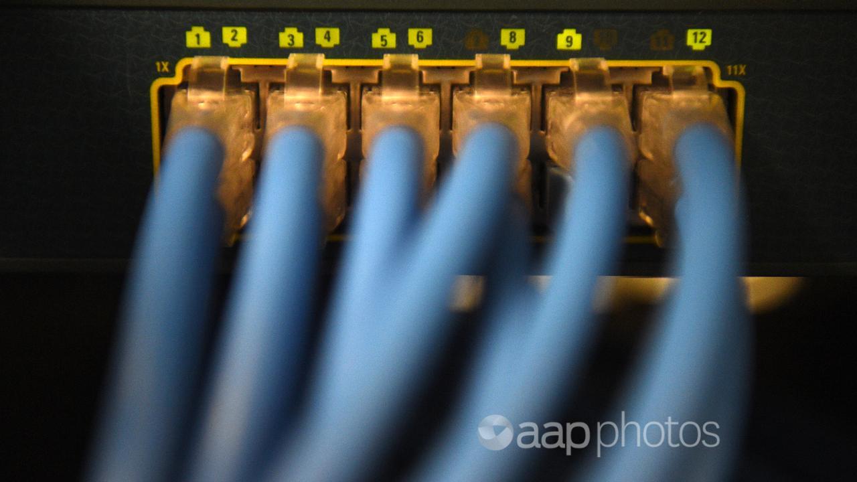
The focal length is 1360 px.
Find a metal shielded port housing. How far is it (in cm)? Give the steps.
Position in the image: (468, 106)
Edge pixels: (155, 101), (742, 127)
Span in pixels = √((742 − 155)² + (127 − 101)²) = 588 px
True span ≈ 8.3 cm
Depth = focal length × true span / span in pixels = 1360 × 8.3 / 588 = 19.2 cm
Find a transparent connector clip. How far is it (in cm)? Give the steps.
Position in the image: (227, 124)
Edge pixels: (201, 57), (242, 225)
Span in pixels = √((242 − 201)² + (225 − 57)²) = 173 px
True span ≈ 2.4 cm
Depth = focal length × true span / span in pixels = 1360 × 2.4 / 173 = 18.9 cm
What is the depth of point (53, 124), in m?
0.196
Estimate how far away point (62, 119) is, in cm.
19.6
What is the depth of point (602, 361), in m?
0.209
